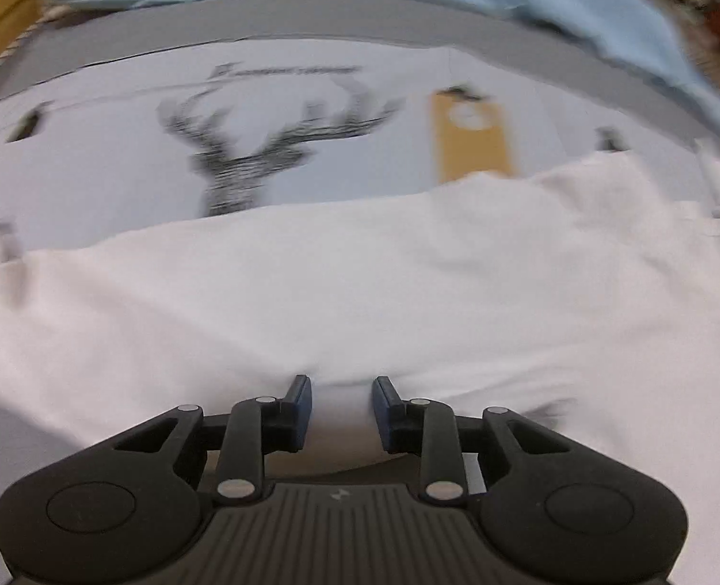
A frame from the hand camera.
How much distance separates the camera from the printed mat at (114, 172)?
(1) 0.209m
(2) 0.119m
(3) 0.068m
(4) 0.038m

1

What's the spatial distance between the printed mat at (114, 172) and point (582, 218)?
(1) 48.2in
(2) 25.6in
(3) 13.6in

3

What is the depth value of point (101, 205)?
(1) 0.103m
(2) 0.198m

2

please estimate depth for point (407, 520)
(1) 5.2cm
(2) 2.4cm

1

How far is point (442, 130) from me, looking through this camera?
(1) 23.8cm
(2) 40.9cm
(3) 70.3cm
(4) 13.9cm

1

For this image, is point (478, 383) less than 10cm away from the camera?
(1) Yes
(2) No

2

